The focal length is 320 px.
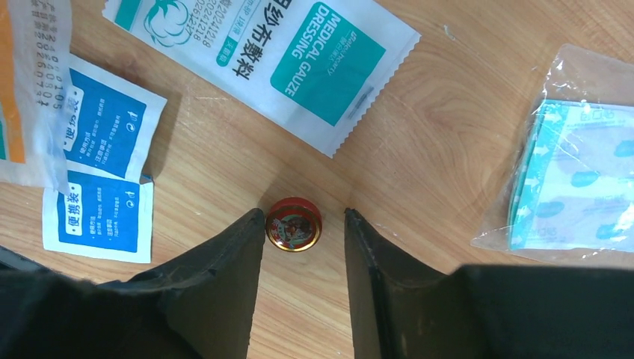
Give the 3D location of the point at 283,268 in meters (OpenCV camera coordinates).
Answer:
(-0.015, 0.046, 0.163)

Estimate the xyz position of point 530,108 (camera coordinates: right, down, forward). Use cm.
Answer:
(9.0, -2.8, 13.2)

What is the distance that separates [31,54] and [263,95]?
8.9 centimetres

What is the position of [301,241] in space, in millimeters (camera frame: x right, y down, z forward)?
(-5, 29, 146)

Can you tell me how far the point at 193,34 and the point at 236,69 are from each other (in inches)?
0.78

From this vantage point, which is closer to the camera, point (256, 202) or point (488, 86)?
point (488, 86)

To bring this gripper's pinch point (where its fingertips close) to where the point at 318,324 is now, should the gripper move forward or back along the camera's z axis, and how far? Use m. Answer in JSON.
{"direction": "forward", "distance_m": 0.027}

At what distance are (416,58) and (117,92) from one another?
0.385 feet

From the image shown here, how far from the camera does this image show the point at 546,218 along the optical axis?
0.143 m

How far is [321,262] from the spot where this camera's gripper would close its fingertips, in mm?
29

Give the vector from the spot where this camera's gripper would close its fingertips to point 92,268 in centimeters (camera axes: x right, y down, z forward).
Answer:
(-10.8, 2.9, 1.5)

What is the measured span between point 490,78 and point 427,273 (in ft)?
0.304

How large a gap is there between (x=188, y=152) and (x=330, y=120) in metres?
0.064

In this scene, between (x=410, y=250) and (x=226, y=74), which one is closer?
(x=226, y=74)

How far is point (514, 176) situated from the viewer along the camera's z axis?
0.142 m

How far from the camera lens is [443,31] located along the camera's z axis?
121 millimetres

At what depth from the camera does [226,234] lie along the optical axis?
0.108 m

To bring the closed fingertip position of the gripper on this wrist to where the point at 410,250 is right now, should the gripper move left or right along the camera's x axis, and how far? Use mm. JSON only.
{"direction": "right", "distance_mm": 54}

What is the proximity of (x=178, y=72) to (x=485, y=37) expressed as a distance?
0.395 feet

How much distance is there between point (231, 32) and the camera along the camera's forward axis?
119 millimetres

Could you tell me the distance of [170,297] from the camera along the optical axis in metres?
0.054

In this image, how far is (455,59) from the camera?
0.125m

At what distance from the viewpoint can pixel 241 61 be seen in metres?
0.124

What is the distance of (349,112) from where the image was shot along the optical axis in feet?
0.429

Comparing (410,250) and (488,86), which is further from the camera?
(410,250)
